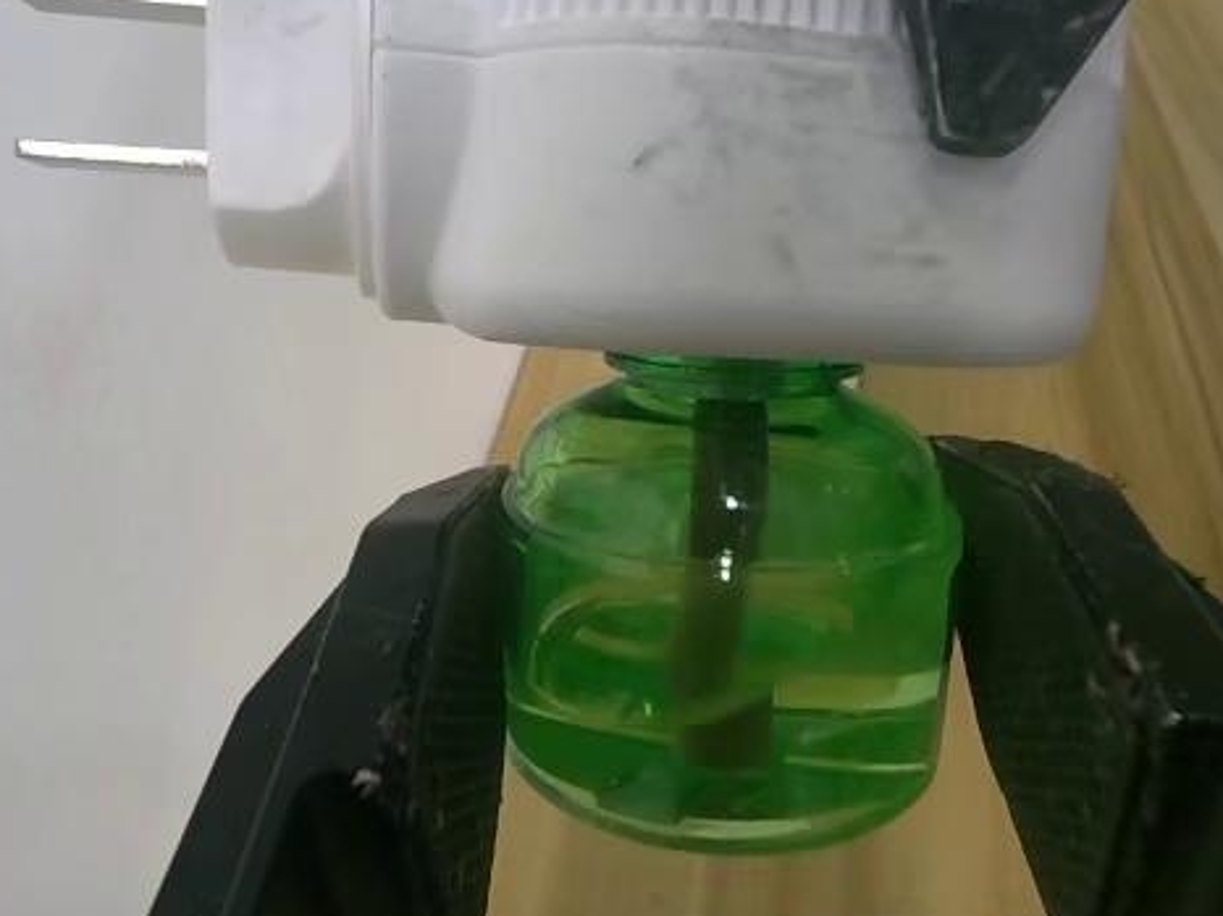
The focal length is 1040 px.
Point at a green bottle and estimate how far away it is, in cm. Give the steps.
Pixel: (738, 536)
Edges: (523, 604), (948, 604)
Size in the image = 948 - 523 = 425 px
Actual size ≈ 3.7 cm
Distance = focal length × actual size / size in the image = 1040 × 3.7 / 425 = 9.1 cm
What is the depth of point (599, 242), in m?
0.07
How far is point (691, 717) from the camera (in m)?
0.09
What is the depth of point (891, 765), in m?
0.09
